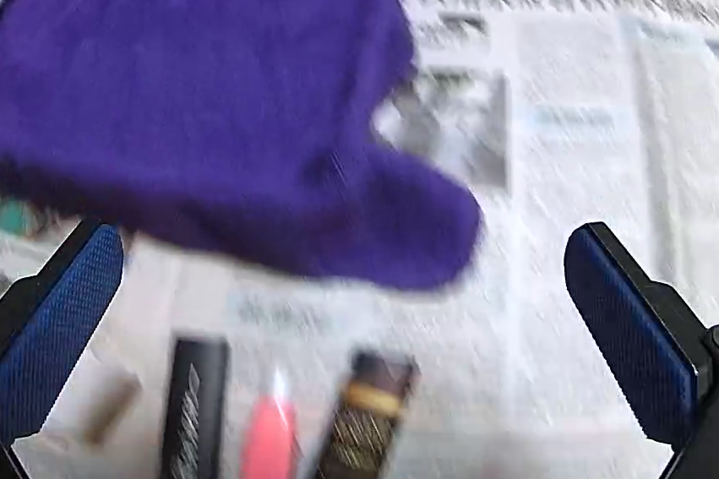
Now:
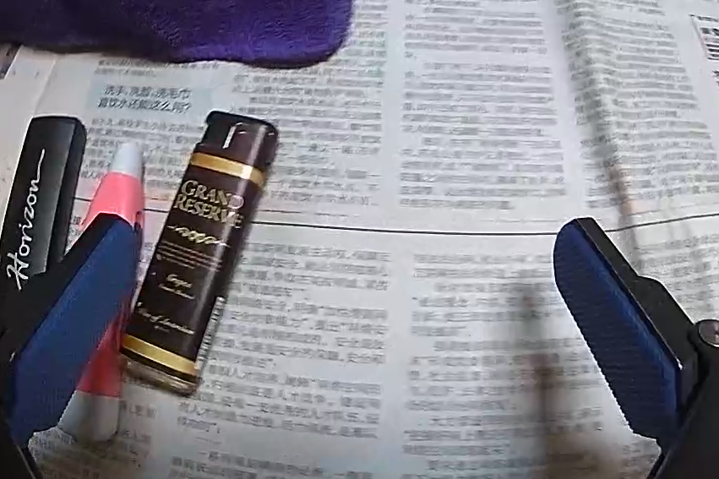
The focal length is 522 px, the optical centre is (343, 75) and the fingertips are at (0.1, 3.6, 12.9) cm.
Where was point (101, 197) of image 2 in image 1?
[261, 422]
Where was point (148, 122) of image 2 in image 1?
[292, 342]
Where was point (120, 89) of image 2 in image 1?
[259, 304]
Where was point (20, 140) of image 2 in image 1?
[163, 351]
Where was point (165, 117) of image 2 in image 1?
[308, 339]
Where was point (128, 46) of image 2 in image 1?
[259, 255]
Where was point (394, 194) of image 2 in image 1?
[515, 417]
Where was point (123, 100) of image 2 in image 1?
[264, 316]
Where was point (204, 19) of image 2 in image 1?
[338, 248]
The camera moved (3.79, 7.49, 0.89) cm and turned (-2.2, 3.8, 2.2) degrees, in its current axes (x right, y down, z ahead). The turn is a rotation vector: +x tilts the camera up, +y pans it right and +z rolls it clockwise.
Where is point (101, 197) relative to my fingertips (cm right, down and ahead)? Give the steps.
Match in image 1: (261, 422)
Lens distortion: too large to triangulate
Estimated depth ≈ 13.5 cm
Right of the camera ≈ -6.9 cm
Down from the camera ≈ 3.5 cm
From the fingertips = (right, down, depth) - fingertips = (-6.9, 3.5, 13.5) - (0.1, 3.6, 12.9) = (-7.0, -0.1, 0.6) cm
Between the fingers? no
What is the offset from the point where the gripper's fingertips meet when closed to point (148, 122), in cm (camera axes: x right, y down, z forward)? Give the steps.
Match in image 1: (292, 342)
Lens distortion: too large to triangulate
Estimated depth ≈ 16.2 cm
Right of the camera ≈ -6.4 cm
Down from the camera ≈ 1.5 cm
From the fingertips = (right, down, depth) - fingertips = (-6.4, 1.5, 16.2) - (0.1, 3.6, 12.9) = (-6.5, -2.1, 3.3) cm
Between the fingers? no
